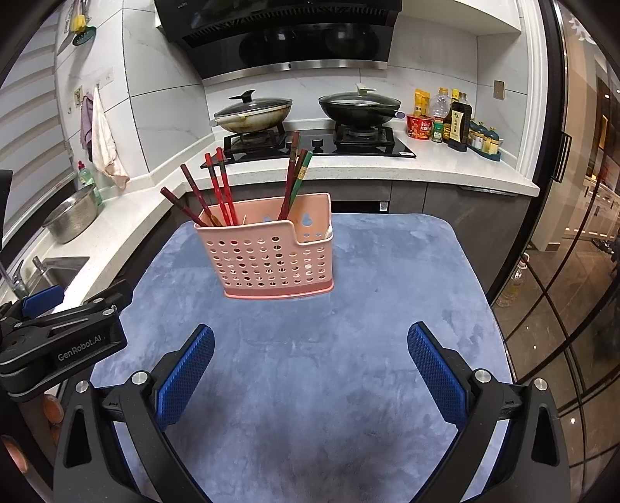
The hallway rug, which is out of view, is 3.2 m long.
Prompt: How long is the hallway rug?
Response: 3.2 m

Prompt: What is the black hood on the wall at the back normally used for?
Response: Extracting cooking smoke and steam

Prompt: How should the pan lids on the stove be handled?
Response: Lift each lid by the knob on top, taking care in case it is hot.

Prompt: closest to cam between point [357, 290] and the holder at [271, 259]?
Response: the holder at [271, 259]

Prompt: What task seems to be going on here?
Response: Sorting or storing chopsticks

